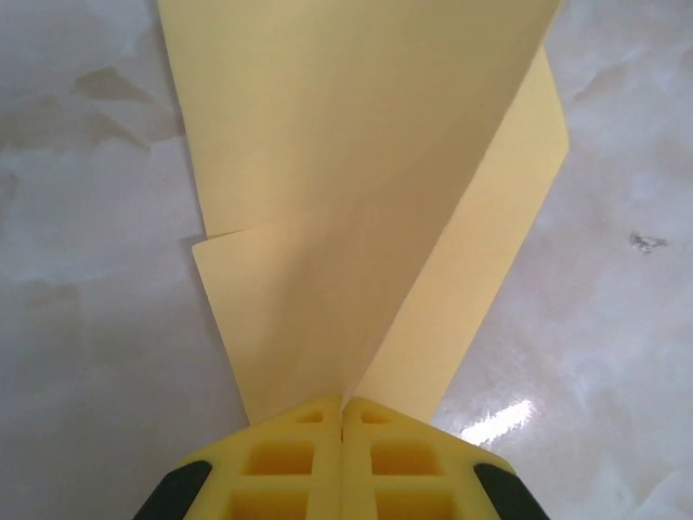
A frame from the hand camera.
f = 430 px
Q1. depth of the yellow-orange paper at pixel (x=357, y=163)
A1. I'd estimate 0.103 metres.

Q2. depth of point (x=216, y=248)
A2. I'd estimate 0.095 metres.

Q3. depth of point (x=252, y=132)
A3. I'd estimate 0.098 metres.

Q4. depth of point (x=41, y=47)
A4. I'd estimate 0.092 metres.

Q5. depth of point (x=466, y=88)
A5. I'd estimate 0.112 metres.

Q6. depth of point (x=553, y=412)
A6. I'd estimate 0.108 metres.

